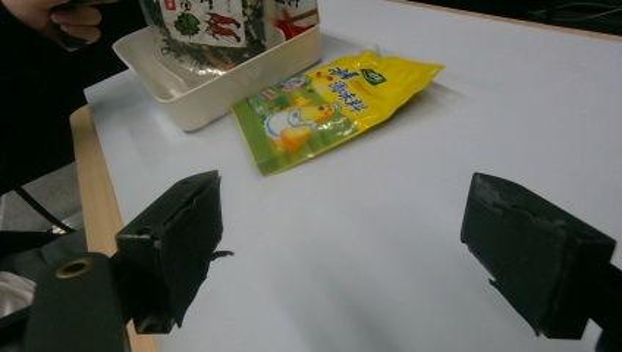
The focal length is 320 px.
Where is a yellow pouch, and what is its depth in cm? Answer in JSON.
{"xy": [338, 101], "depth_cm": 31.9}
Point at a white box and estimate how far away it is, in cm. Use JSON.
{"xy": [241, 74], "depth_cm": 36.1}
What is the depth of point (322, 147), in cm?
29.4
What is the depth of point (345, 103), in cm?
31.6
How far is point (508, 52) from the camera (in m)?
0.347
